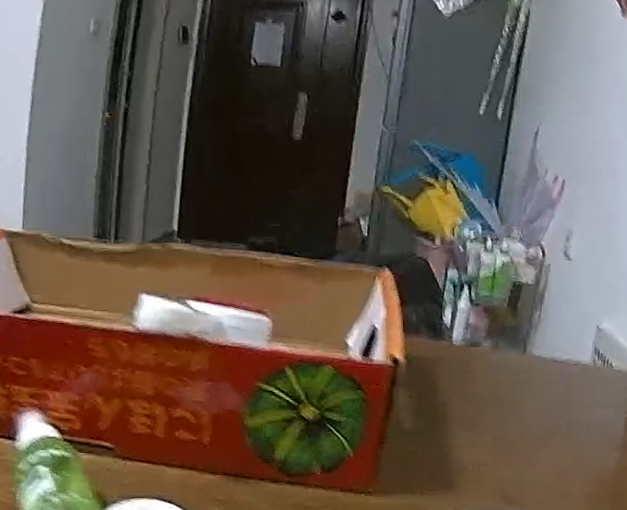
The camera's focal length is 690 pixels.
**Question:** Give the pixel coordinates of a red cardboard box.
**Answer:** (x=137, y=398)

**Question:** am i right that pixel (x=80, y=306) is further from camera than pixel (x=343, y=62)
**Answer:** No

